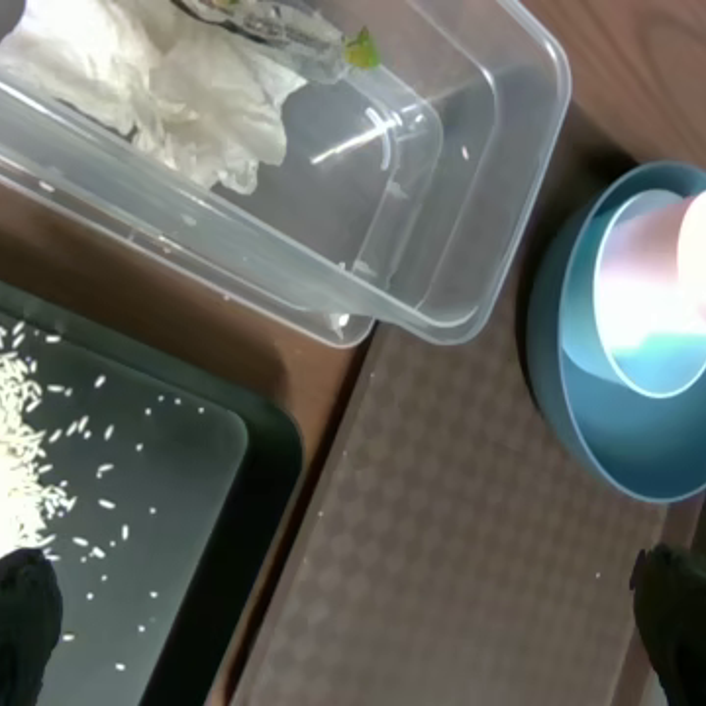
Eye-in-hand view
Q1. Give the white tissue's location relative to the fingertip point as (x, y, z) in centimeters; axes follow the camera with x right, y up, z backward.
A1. (-6.4, 13.8, -14.4)

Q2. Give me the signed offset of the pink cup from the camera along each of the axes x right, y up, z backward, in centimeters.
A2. (16.7, 4.7, -31.0)

